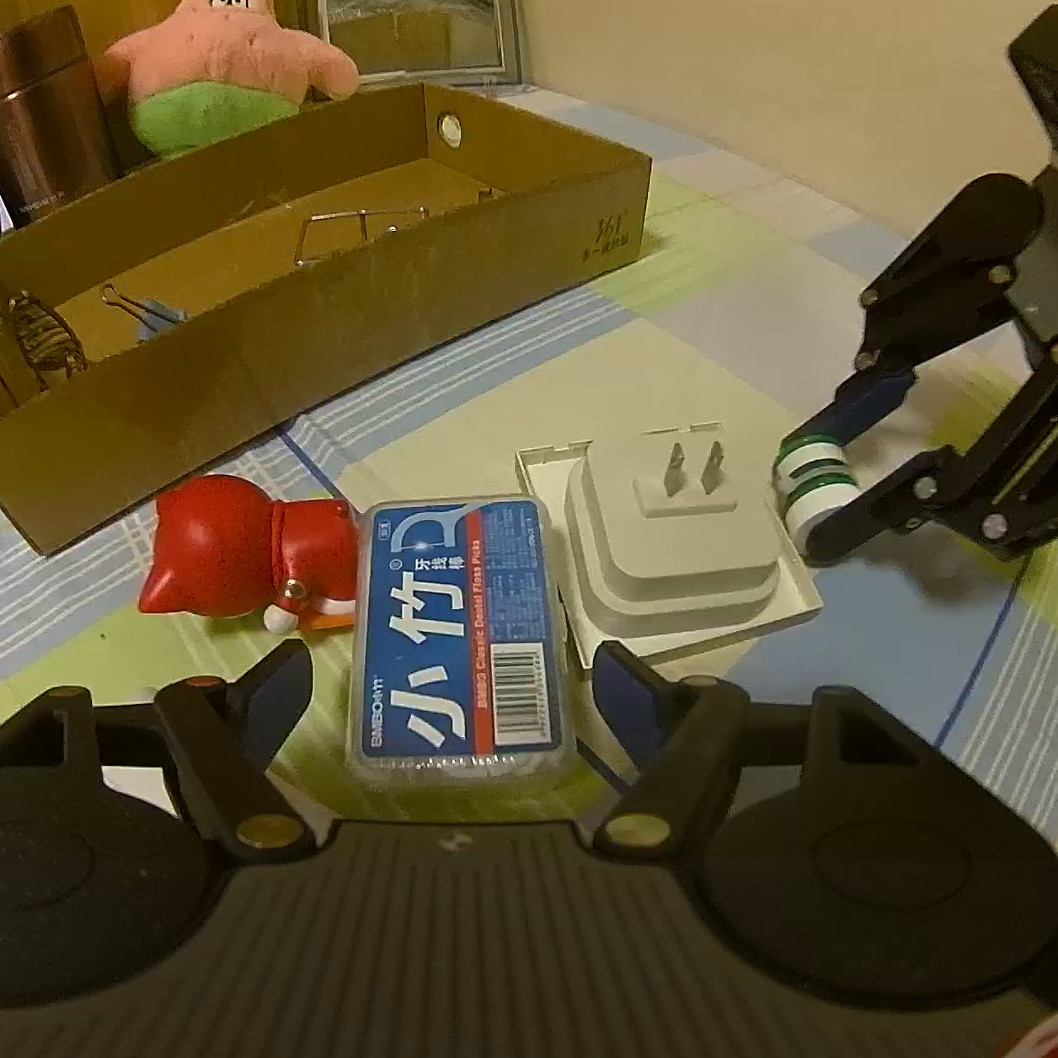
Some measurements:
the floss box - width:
54 mm
